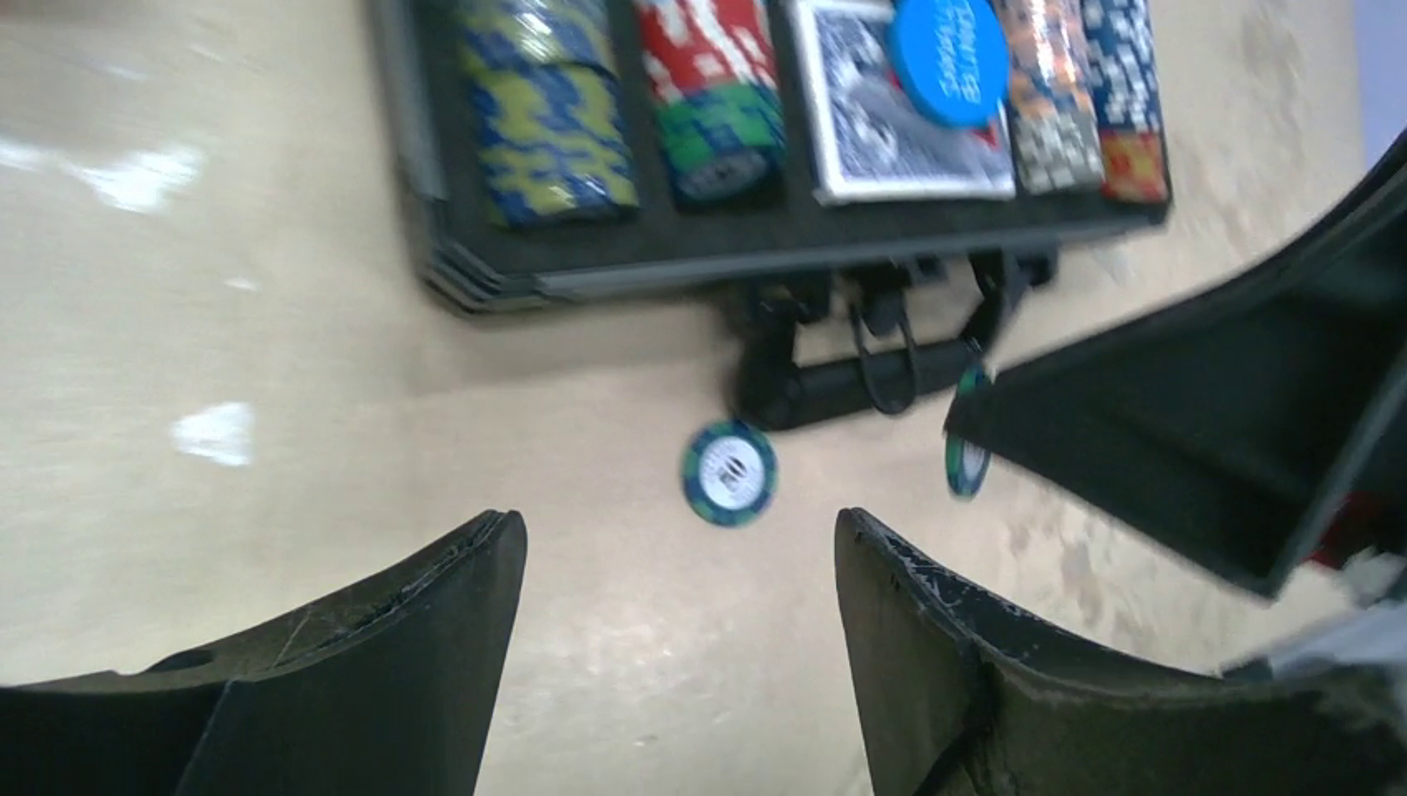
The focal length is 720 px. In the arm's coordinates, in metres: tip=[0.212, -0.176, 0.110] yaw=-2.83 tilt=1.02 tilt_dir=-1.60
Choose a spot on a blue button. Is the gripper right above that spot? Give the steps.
Blue button: at (949, 62)
Going straight down, the gripper lands at: (543, 507)
Error right in the picture ≈ 0.105 m
Error up in the picture ≈ 0.144 m
Picture right, in the arm's axes = (cos(yaw), sin(yaw)) = (cos(-2.83), sin(-2.83)) = (-0.952, -0.307)
Picture up, in the arm's axes = (-sin(yaw), cos(yaw)) = (0.307, -0.952)
Move = error right * picture right + error up * picture up = 0.105 * (-0.952, -0.307) + 0.144 * (0.307, -0.952) = (-0.056, -0.169) m
New position = tip + move = (0.212, -0.176) + (-0.056, -0.169) = (0.156, -0.345) m
Length of the move = sqrt((-0.056)^2 + (-0.169)^2) = 0.178 m
Lined up (within 0.02 m)? 0.178 >= 0.02, so no
